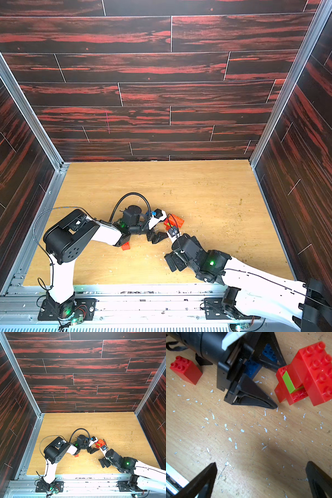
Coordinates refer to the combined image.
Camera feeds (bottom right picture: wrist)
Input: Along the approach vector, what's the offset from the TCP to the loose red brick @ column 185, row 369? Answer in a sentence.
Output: The forward distance from the fingertips along the approach axis to the loose red brick @ column 185, row 369 is 13.7 centimeters.
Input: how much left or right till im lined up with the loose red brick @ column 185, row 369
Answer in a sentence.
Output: The side offset from the fingertips to the loose red brick @ column 185, row 369 works out to 14.7 centimeters left.
